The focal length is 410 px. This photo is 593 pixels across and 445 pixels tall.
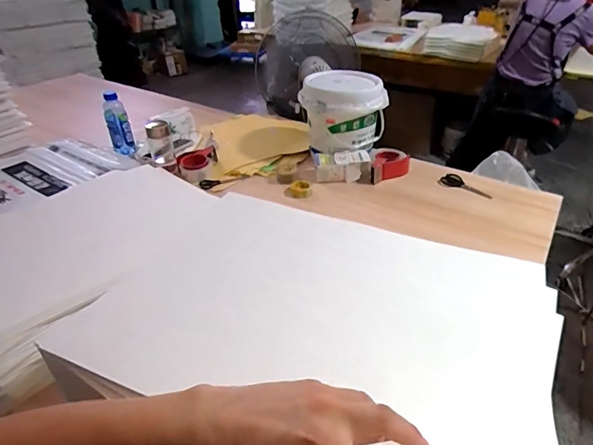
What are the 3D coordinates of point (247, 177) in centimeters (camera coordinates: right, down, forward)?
(-15.3, -14.3, 131.7)

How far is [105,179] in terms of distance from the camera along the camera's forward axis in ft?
3.84

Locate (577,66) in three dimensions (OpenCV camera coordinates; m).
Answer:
(1.534, -0.851, 2.121)

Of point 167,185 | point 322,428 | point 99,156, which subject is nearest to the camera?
point 322,428

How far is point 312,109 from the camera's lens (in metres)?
1.27

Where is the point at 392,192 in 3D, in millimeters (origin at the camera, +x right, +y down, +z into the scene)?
(291, -92, 1221)

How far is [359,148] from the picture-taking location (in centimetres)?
131.5

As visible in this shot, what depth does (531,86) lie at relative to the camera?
1927 millimetres

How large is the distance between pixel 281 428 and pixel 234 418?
1.47 inches

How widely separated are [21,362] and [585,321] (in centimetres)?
206.2

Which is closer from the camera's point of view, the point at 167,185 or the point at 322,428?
the point at 322,428

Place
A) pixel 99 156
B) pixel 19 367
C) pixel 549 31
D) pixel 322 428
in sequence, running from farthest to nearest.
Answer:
pixel 549 31
pixel 99 156
pixel 19 367
pixel 322 428

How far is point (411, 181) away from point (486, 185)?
228 mm

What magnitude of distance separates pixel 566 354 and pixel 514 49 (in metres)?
1.41

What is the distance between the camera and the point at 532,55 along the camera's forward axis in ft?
6.07

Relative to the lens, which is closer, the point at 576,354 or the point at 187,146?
the point at 187,146

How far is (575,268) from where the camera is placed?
1.96 meters

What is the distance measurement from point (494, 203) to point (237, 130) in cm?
100.1

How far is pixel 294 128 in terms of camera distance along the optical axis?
1.53 meters

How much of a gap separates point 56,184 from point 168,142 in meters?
0.35

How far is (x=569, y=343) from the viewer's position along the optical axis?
1663 millimetres

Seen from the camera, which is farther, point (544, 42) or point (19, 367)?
point (544, 42)

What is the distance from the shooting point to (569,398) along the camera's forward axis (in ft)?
4.76
